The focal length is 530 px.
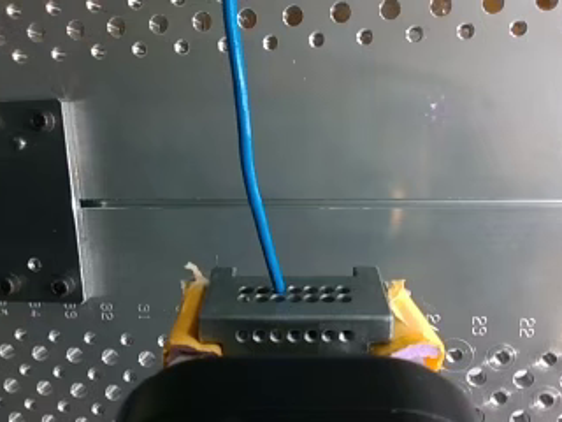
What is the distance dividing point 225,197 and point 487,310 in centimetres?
12.9

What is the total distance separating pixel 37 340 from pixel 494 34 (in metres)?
0.262

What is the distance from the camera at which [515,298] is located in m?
0.231

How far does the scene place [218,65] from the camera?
0.236m

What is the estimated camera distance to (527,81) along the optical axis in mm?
215

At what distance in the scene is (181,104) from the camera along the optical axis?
0.242 metres

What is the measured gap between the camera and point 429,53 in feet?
0.721

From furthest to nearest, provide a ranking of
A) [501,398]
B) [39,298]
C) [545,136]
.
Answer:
1. [39,298]
2. [501,398]
3. [545,136]

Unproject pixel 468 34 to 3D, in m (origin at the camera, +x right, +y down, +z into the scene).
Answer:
(0.076, -0.072, 0.218)

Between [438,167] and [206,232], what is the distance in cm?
11.0

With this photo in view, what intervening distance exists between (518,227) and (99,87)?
198 millimetres

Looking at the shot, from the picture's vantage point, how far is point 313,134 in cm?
23.4

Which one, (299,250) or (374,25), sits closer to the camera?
(374,25)

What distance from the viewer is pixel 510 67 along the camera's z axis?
215 mm

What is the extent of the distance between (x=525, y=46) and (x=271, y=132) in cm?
10.9

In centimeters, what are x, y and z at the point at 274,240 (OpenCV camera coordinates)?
(-0.3, 1.4, 24.6)

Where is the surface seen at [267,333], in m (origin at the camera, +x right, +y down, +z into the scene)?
(-0.003, 0.026, 0.111)

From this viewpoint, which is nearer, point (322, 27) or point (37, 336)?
point (322, 27)

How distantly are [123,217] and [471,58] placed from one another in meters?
0.172

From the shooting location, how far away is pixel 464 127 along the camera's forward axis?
22.2 cm

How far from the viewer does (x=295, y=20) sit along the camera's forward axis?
228 millimetres

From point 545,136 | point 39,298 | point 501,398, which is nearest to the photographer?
point 545,136
